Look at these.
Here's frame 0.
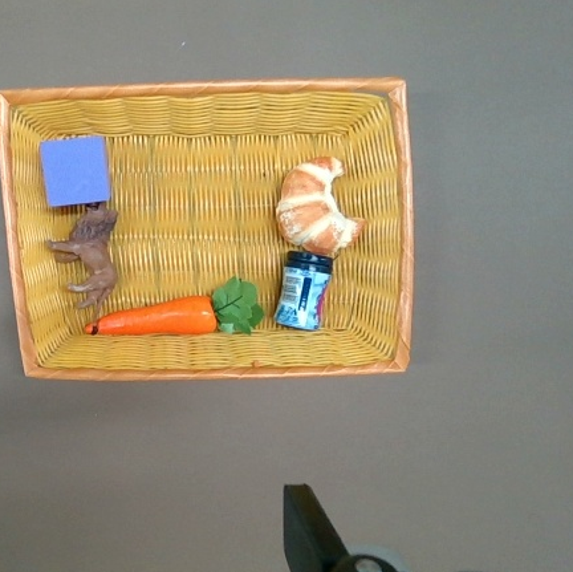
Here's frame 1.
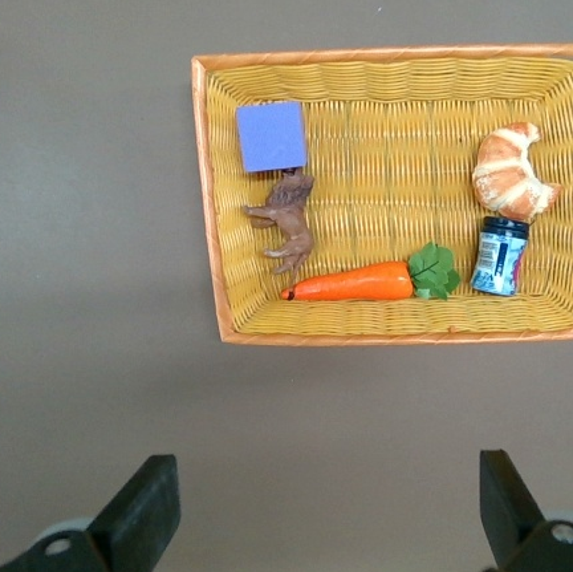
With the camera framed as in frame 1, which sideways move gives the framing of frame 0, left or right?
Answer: Right.
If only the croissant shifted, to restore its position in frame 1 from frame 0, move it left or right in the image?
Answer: Right.
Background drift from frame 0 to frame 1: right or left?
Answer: Right.
